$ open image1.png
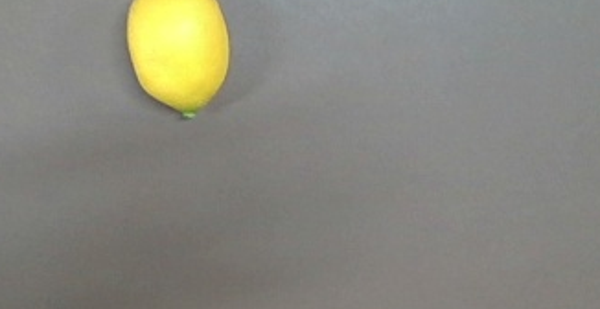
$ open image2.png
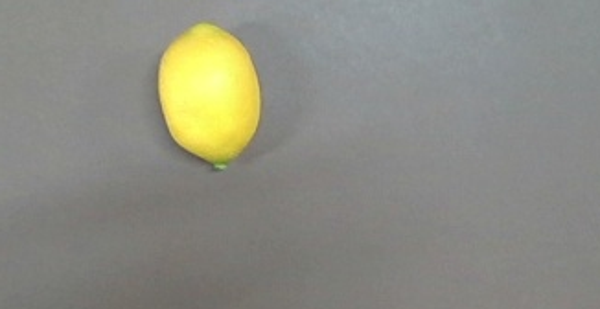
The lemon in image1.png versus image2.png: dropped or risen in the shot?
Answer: risen
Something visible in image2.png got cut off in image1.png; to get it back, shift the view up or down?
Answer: up
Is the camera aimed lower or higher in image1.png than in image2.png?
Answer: lower
